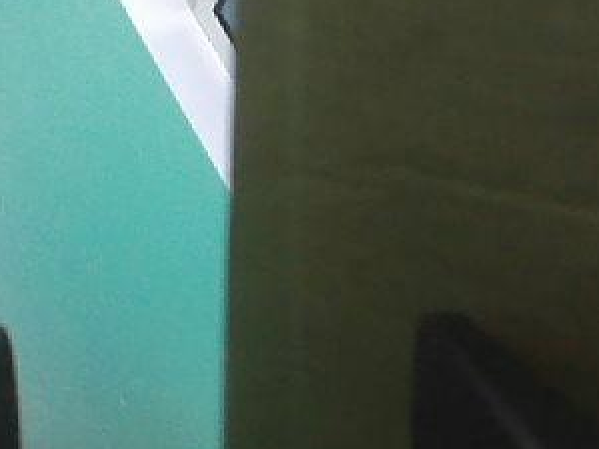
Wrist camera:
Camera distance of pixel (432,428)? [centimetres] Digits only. 11.5
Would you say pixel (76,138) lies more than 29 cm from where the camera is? yes
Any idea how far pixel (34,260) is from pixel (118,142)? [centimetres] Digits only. 17.9
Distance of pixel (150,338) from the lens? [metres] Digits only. 0.536
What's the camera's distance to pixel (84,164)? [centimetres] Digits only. 59.1
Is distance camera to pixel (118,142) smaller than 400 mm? no
